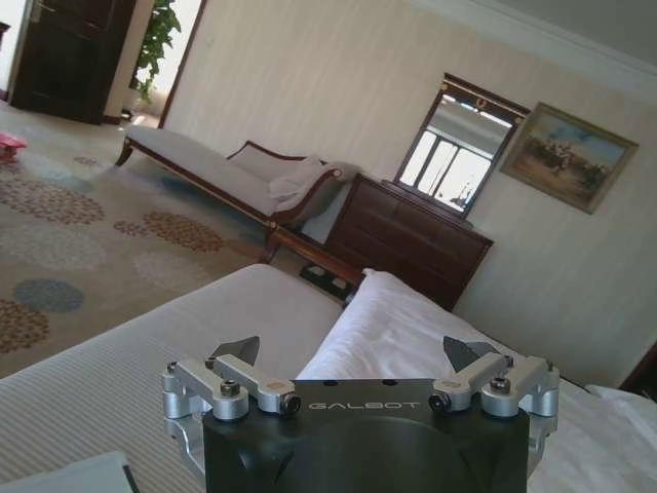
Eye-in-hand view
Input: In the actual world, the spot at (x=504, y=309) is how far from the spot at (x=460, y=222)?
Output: Straight line: 95cm.
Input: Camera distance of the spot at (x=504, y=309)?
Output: About 353cm.
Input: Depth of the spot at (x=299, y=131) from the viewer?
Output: It's 375cm away.
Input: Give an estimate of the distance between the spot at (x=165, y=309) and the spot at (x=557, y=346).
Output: approx 342cm
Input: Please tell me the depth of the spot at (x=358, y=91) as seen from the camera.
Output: Somewhere near 355cm.
